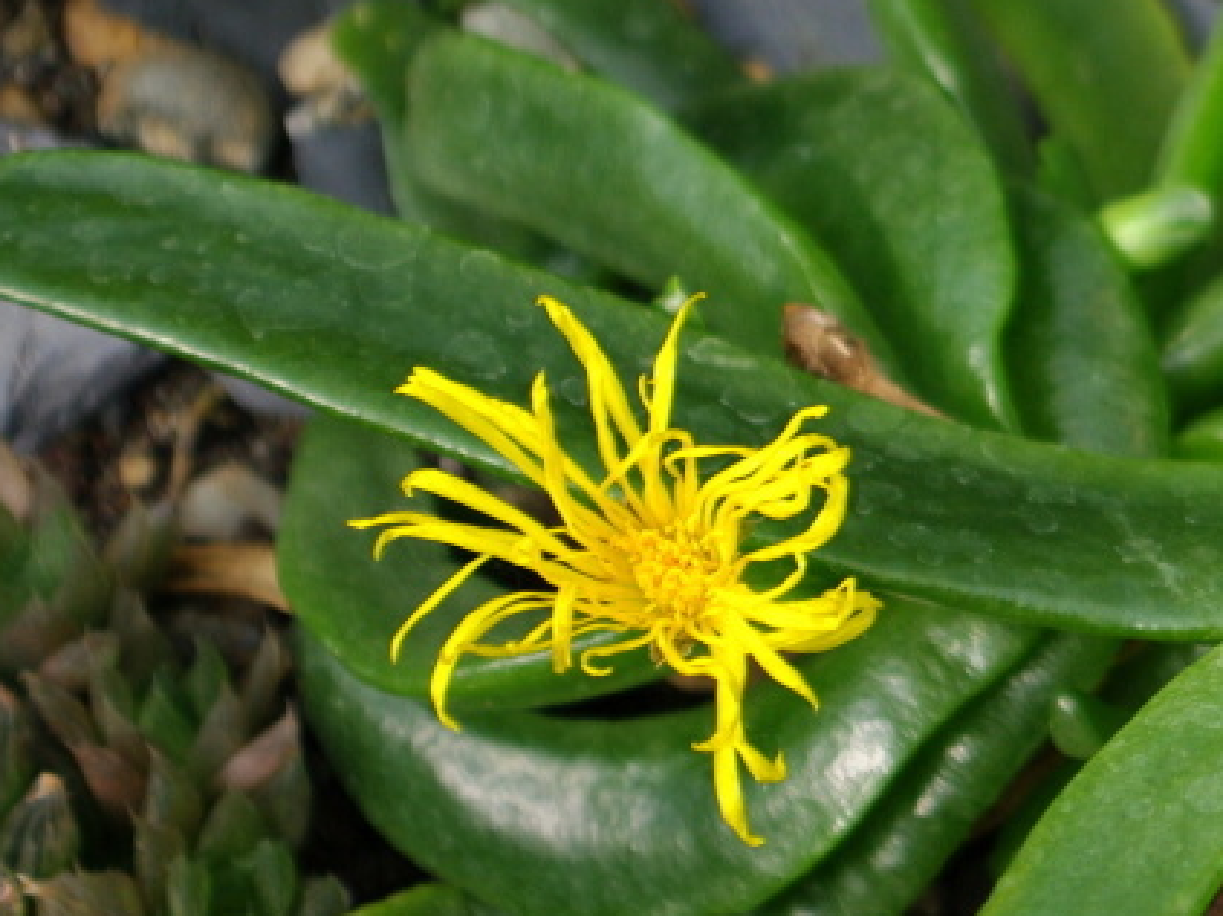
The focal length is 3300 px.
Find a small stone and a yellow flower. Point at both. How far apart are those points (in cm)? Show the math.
Small stone: pixel (189, 108), depth ≈ 36.7 cm
Yellow flower: pixel (643, 544), depth ≈ 29.0 cm
Offset across the image ≈ 7.3 cm
Depth offset = 36.7 - 29.0 = 7.7 cm
Straight-line distance = √(offset across the image² + depth offset²) = √(7.3² + 7.7²) = 10.6 cm
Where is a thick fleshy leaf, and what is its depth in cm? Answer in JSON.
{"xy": [492, 342], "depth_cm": 30.3}
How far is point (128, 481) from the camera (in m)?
0.353
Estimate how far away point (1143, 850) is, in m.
0.264
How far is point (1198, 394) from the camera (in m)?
0.341
